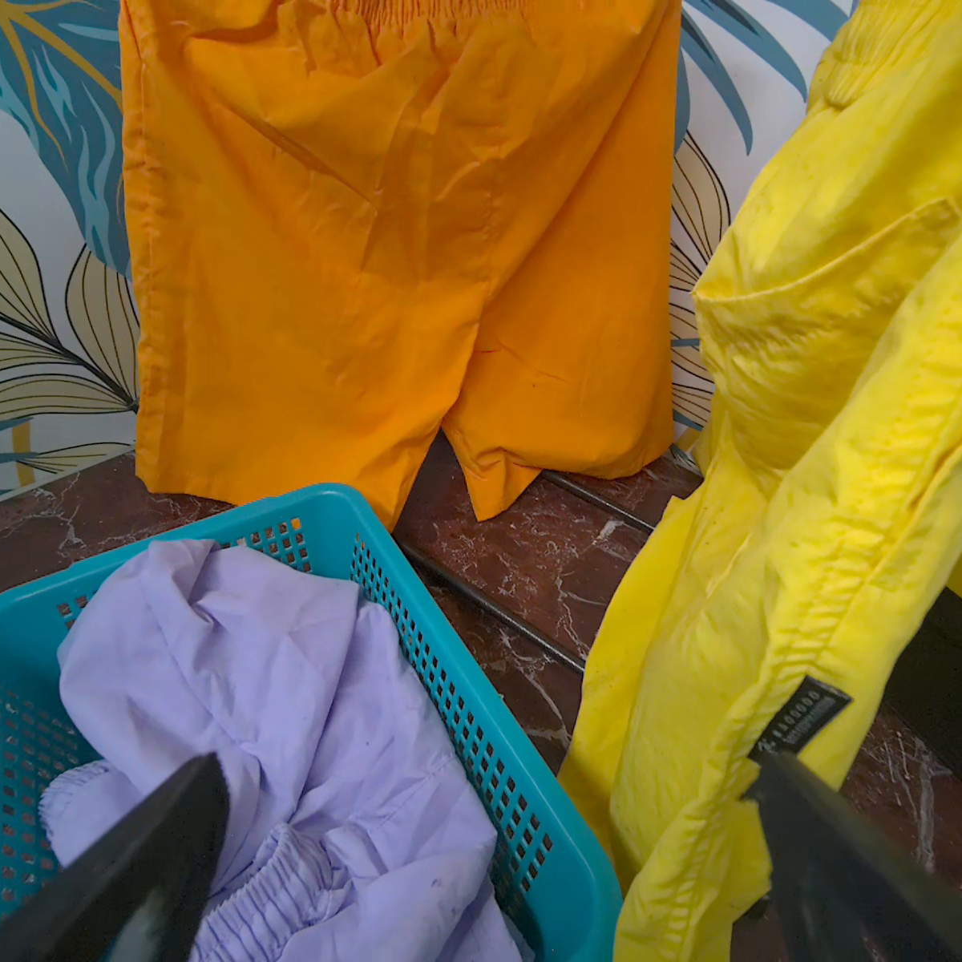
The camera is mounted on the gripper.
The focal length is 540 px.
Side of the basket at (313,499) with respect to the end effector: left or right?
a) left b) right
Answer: a) left
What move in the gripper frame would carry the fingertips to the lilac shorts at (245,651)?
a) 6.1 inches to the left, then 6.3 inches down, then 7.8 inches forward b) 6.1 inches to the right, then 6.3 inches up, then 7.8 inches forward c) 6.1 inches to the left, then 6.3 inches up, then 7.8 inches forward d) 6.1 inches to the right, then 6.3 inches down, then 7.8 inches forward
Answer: a) 6.1 inches to the left, then 6.3 inches down, then 7.8 inches forward
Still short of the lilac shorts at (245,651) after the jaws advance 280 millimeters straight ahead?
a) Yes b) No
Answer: b) No
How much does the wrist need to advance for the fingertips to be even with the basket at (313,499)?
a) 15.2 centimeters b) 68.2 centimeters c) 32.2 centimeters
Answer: c) 32.2 centimeters
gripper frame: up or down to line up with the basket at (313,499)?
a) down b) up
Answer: a) down
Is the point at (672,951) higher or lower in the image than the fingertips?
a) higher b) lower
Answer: b) lower
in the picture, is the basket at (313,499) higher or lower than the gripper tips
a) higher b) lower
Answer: a) higher
